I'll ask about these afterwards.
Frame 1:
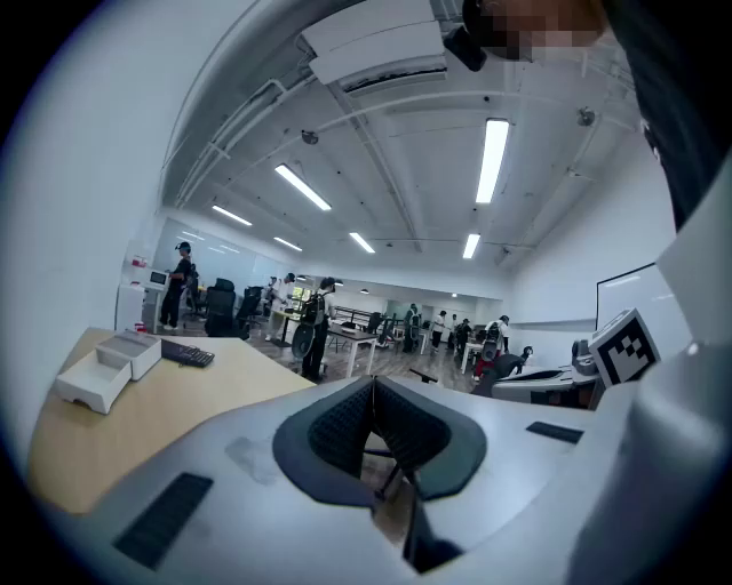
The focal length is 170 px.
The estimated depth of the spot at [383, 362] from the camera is 3.73m.
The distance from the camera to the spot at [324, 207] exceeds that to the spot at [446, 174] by 0.54m.
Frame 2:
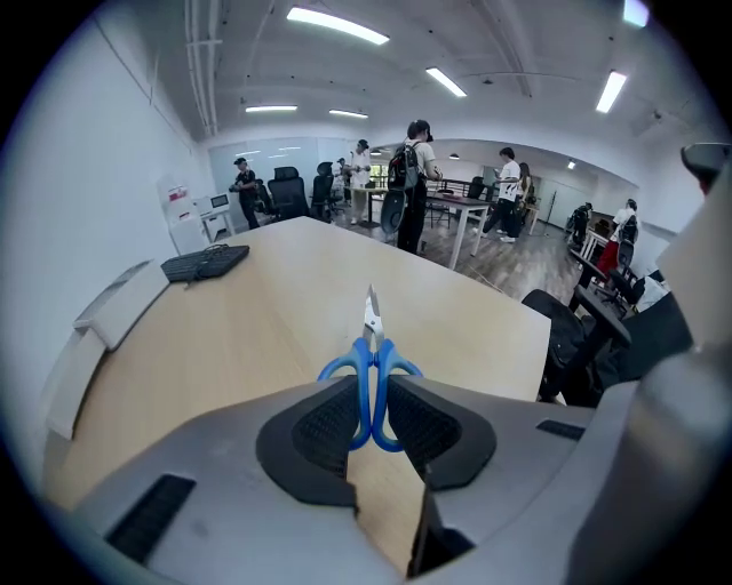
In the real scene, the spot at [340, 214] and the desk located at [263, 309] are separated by 4.30m, point to point.
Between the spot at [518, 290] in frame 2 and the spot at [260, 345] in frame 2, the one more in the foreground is the spot at [260, 345] in frame 2.
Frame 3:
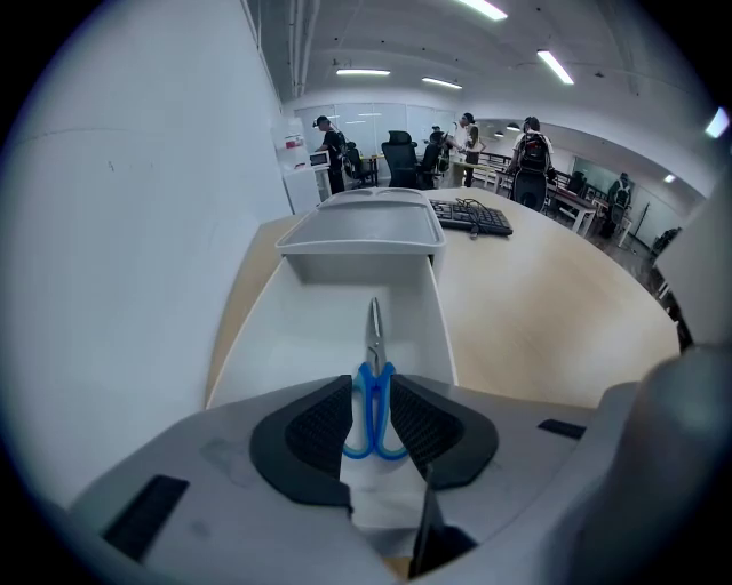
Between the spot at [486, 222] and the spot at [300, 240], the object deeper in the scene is the spot at [486, 222].
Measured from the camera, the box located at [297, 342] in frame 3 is 0.17m away.
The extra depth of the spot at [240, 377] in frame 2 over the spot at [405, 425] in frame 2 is 0.08m.
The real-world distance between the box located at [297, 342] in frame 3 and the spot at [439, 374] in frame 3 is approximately 0.14m.
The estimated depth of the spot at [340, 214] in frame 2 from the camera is 4.03m.
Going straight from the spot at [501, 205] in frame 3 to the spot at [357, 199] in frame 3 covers 0.59m.
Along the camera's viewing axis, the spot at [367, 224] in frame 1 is 4.67m out.
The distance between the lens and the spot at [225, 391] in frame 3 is 0.10m.
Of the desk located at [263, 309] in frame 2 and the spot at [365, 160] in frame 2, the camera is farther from the spot at [365, 160] in frame 2.
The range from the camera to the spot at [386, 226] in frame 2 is 1.70m.
